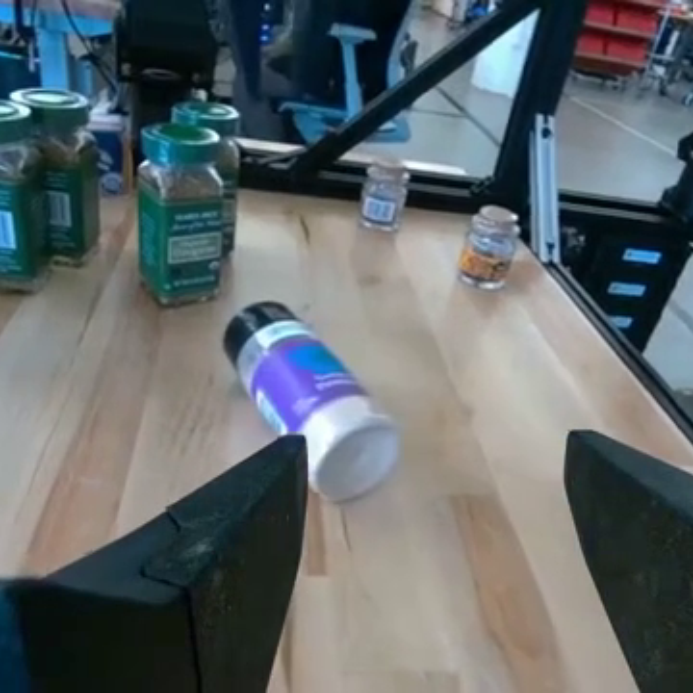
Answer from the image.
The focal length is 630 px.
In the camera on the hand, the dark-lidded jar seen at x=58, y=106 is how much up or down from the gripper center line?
67 millimeters up in the wrist view.
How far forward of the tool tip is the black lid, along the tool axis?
Still 220 millimeters.
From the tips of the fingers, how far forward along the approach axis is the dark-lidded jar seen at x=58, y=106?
I'd say 308 millimeters.
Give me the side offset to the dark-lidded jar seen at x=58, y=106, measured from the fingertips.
Something like 203 millimeters left.
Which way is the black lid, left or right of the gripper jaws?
The answer is left.
